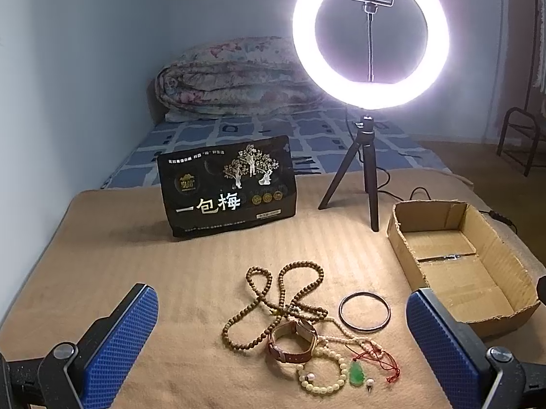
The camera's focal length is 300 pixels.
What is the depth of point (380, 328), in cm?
34.9
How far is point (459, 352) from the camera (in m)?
0.066
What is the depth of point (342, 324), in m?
0.362
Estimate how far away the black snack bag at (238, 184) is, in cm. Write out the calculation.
Real span ≈ 23.5 cm
Endpoints: (163, 197), (294, 176)
Span in the image = √((294 − 163)² + (197 − 176)²) = 133 px
Depth = focal length × real span ÷ span in the image = 300 × 23.5 ÷ 133 = 53.0 cm
